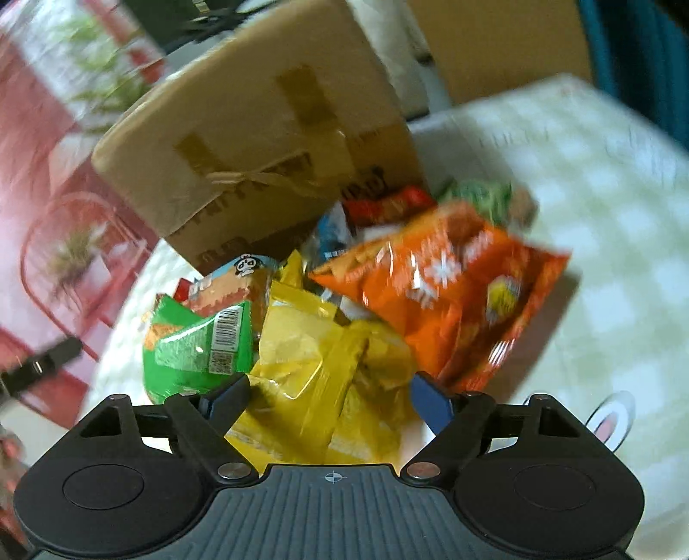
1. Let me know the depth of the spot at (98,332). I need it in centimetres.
88.8 centimetres.
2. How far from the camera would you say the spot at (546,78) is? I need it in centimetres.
37.7 centimetres.
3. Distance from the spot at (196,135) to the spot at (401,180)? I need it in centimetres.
18.8 centimetres.
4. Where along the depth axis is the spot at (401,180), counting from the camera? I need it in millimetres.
272 millimetres.
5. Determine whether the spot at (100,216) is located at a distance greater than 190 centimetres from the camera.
No.
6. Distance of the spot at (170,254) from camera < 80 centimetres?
Yes.
